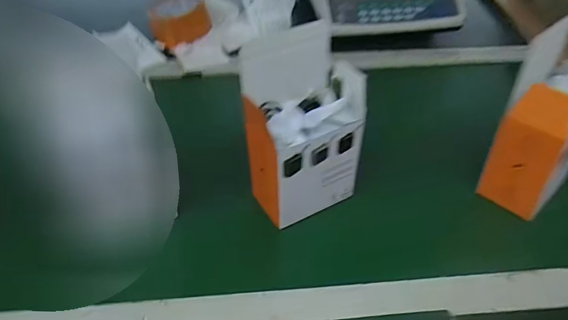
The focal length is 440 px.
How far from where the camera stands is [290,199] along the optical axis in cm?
44.6

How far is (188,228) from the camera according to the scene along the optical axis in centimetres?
82.3

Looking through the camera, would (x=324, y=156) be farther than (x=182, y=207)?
No

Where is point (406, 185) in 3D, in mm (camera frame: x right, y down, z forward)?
(236, 50, 846)

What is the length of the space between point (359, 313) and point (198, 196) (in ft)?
1.634

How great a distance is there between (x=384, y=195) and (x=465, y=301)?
479 millimetres

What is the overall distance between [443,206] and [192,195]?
47.0cm

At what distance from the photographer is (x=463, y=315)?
38.4 cm

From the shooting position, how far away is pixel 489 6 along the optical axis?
0.858 meters

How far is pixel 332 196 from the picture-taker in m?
0.483

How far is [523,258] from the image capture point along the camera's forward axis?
724 millimetres

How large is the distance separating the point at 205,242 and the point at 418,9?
1.847 feet

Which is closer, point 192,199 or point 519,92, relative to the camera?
point 519,92

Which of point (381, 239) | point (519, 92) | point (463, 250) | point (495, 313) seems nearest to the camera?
point (495, 313)

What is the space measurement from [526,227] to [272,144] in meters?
0.538

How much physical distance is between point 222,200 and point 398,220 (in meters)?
0.347

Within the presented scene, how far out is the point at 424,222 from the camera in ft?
2.747

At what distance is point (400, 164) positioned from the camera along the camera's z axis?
853 mm

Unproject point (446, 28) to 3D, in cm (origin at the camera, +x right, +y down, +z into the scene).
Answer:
(27.8, -22.6, 74.9)

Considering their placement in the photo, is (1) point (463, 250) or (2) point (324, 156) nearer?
(2) point (324, 156)

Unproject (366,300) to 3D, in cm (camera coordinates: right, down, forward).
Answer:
(7.5, 12.7, 39.8)

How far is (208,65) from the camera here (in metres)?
0.697

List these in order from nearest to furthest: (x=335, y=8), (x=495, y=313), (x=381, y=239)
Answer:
1. (x=495, y=313)
2. (x=335, y=8)
3. (x=381, y=239)
